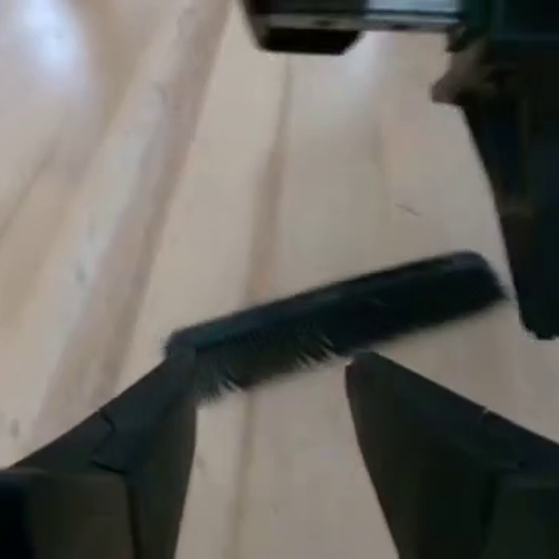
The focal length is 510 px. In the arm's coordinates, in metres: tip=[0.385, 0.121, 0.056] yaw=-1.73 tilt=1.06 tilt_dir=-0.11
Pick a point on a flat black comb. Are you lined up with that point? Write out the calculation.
Flat black comb: pixel (336, 325)
Spot straight below the gripper: (272, 465)
Offset right in the picture ≈ 0.025 m
Offset up in the picture ≈ 0.050 m
Picture right, in the arm's axes = (cos(yaw), sin(yaw)) = (cos(-1.73), sin(-1.73)) = (-0.159, -0.987)
Picture up, in the arm's axes = (-sin(yaw), cos(yaw)) = (0.987, -0.159)
Move = offset right × picture right + offset up × picture up = 0.025 × (-0.159, -0.987) + 0.050 × (0.987, -0.159) = (0.045, -0.033) m
Goal = tip + move = (0.385, 0.121) + (0.045, -0.033) = (0.430, 0.088) m
Length of the move = √(0.045² + (-0.033)²) = 0.056 m
Lined up (within 0.02 m)? 0.056 ≥ 0.02, so no
